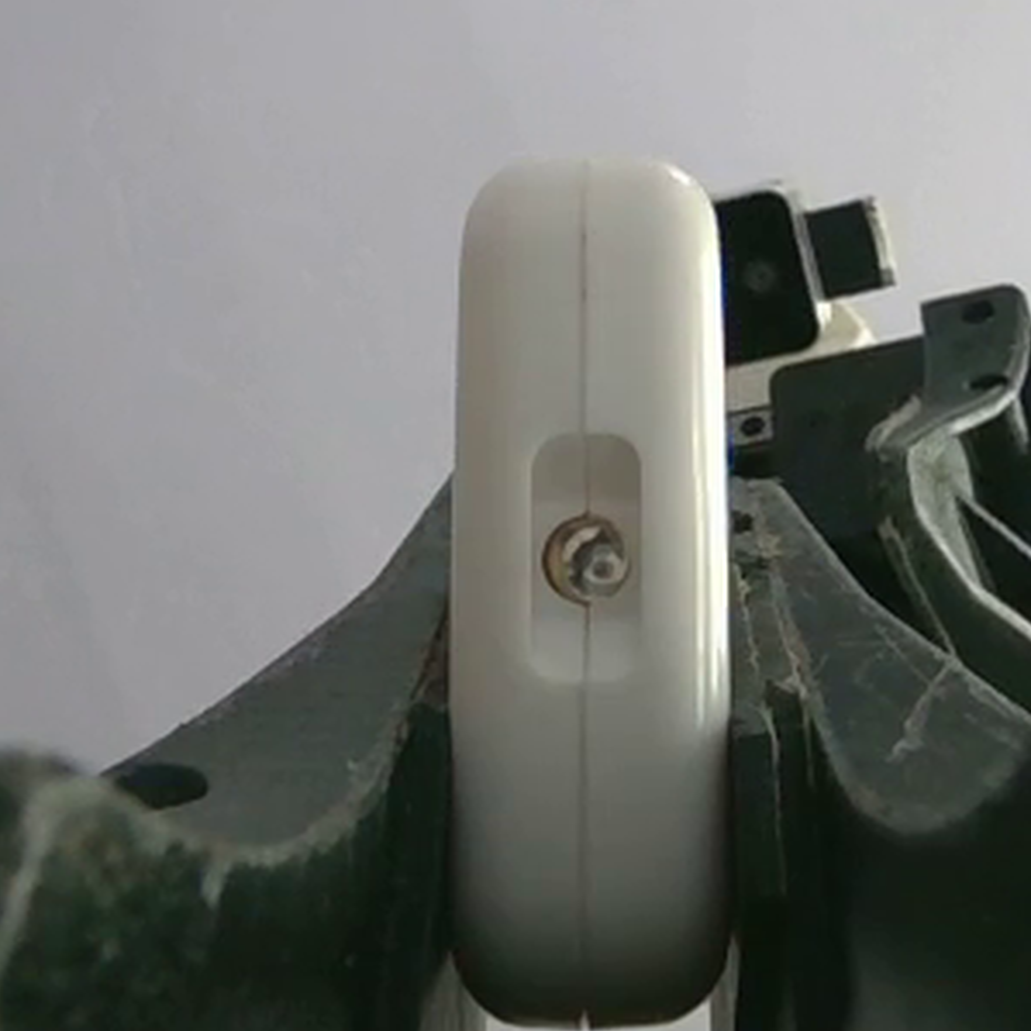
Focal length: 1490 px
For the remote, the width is 16 mm.
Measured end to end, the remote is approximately 52 mm.
